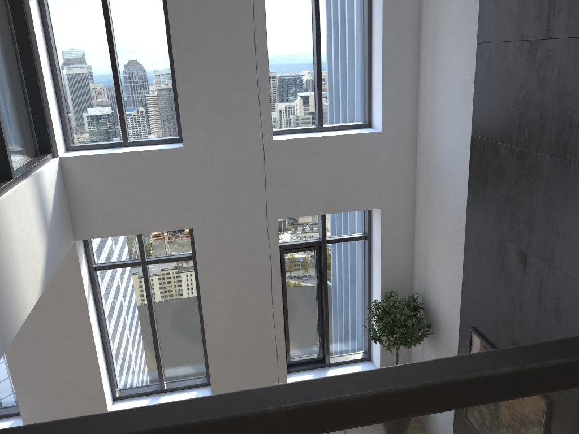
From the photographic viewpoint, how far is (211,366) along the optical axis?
21.0ft

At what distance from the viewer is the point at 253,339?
640 cm

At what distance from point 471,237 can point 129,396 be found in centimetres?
491

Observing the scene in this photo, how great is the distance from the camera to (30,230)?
4234 mm

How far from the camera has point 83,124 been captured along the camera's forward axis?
571cm

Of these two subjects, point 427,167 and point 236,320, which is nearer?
point 427,167

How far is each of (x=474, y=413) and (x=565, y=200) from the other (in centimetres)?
295

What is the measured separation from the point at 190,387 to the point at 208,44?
4.44m

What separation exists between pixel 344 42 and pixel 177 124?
7.21ft

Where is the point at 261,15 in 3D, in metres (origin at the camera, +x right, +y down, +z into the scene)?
(-0.30, -2.13, 5.29)

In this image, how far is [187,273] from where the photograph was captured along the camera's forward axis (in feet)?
21.2

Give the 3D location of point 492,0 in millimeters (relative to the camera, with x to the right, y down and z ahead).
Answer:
(1518, -1619, 3744)

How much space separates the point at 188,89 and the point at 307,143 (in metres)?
1.45

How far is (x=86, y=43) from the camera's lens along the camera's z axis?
547 cm

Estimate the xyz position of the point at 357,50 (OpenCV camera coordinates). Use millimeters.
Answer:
(814, -2013, 6040)

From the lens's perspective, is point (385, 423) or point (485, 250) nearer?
point (385, 423)

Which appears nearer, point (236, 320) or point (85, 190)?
point (85, 190)

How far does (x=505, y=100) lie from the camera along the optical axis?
3.72 m

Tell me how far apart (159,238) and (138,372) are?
1934mm

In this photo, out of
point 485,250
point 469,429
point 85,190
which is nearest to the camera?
point 469,429

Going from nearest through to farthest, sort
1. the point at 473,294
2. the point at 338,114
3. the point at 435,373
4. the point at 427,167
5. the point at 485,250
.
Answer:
the point at 435,373 < the point at 485,250 < the point at 473,294 < the point at 427,167 < the point at 338,114

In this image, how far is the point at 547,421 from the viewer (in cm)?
73

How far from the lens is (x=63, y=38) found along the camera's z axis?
5417 millimetres
